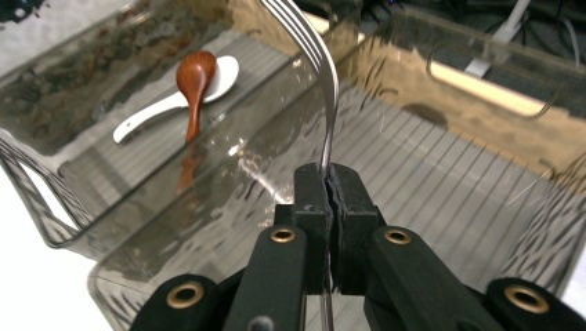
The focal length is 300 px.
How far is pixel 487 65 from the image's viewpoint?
0.20 meters

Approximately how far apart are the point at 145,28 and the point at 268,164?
201 mm

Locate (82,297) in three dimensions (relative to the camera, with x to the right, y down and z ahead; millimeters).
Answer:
(-147, 92, 208)

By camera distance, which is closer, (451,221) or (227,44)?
(451,221)

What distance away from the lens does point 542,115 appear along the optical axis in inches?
7.90

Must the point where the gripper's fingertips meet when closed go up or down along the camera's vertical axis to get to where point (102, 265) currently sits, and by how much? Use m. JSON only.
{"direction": "down", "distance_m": 0.039}

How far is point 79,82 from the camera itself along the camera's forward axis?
26.9 centimetres

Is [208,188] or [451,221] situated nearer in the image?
[208,188]

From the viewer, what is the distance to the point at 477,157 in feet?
0.75

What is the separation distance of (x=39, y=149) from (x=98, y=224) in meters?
0.19

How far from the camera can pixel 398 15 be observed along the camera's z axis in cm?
22.3

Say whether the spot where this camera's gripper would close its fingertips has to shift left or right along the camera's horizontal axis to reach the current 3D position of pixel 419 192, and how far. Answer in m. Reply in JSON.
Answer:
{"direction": "right", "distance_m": 0.084}

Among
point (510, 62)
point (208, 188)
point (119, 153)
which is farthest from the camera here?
point (119, 153)

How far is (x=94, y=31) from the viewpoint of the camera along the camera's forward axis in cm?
25.9

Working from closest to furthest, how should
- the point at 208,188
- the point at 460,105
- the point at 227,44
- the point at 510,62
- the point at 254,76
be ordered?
1. the point at 208,188
2. the point at 510,62
3. the point at 460,105
4. the point at 254,76
5. the point at 227,44

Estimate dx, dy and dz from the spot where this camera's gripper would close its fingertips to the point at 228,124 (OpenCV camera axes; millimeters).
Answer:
(-48, -32, 73)

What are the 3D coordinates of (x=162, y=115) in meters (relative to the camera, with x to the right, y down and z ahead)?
(-0.127, -0.049, 0.292)

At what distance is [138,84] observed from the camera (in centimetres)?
31.2

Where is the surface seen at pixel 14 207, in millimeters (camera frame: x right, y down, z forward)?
(-240, 36, 258)

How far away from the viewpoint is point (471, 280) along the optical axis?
18.5 centimetres

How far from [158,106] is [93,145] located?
73 millimetres

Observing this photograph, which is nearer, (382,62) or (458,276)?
(458,276)

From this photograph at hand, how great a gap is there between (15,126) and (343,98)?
0.918 feet

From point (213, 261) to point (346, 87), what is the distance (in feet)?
0.55

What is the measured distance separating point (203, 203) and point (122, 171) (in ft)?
0.43

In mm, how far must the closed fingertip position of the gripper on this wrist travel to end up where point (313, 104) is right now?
104

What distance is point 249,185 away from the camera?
202 mm
